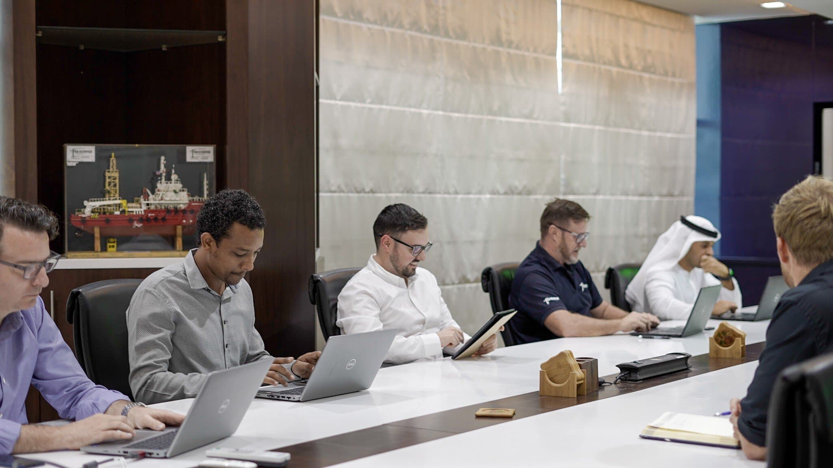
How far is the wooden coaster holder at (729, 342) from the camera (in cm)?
317.4
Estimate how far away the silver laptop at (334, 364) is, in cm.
234.8
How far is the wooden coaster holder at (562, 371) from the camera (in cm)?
241.2
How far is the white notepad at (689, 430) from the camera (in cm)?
190.9
